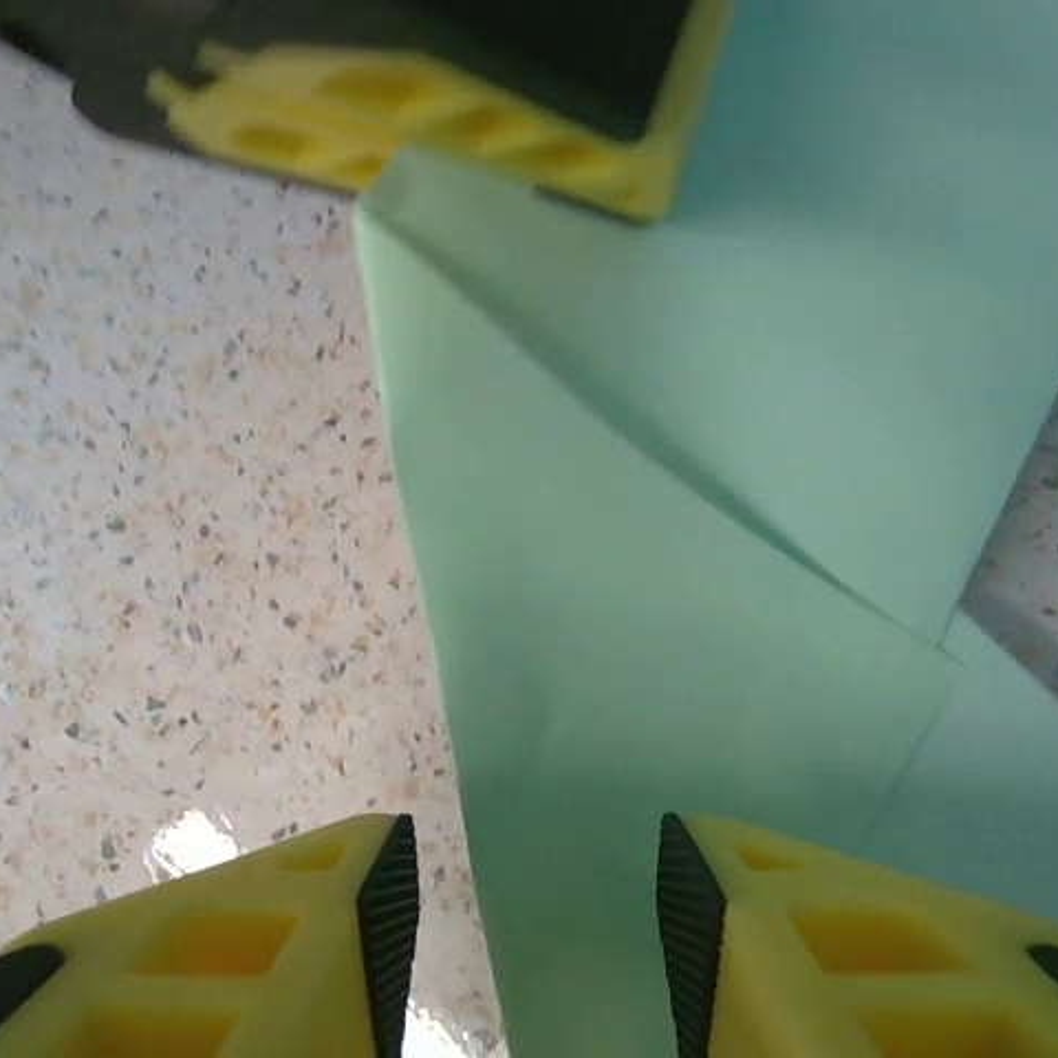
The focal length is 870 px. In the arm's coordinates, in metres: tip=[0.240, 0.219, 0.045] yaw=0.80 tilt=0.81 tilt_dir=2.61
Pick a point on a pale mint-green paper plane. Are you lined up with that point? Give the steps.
Pale mint-green paper plane: pixel (710, 446)
Where the gripper would land, going straight down: (599, 848)
Offset right in the picture ~ 0.021 m
Offset up in the picture ~ 0.058 m
Picture right, in the arm's axes = (cos(yaw), sin(yaw)) = (cos(0.80), sin(0.80)) = (0.697, 0.717)
Picture up, in the arm's axes = (-sin(yaw), cos(yaw)) = (-0.717, 0.697)
Move = offset right * picture right + offset up * picture up = 0.021 * (0.697, 0.717) + 0.058 * (-0.717, 0.697) = (-0.027, 0.055) m
New position = tip + move = (0.240, 0.219) + (-0.027, 0.055) = (0.213, 0.274) m
Length of the move = sqrt((-0.027)**2 + 0.055**2) = 0.061 m
Lined up (within 0.02 m)? 0.061 >= 0.02, so no
